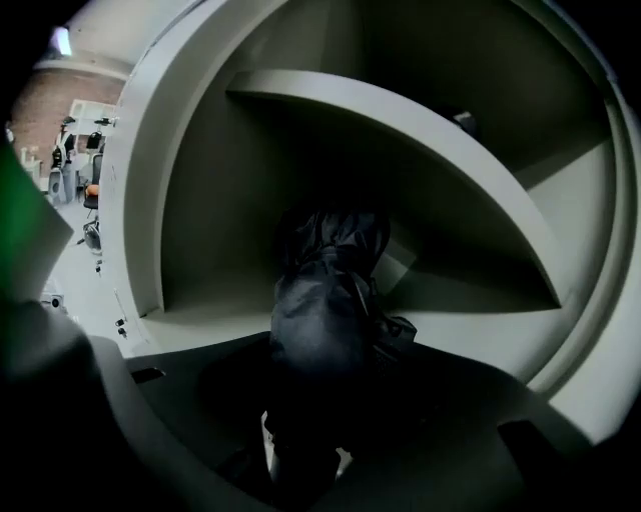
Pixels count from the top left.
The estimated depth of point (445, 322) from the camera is 7 in.
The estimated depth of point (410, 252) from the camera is 15 in.
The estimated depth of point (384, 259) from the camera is 16 in.
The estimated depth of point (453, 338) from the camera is 5 in.
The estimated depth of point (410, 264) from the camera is 15 in.
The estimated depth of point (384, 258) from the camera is 16 in.
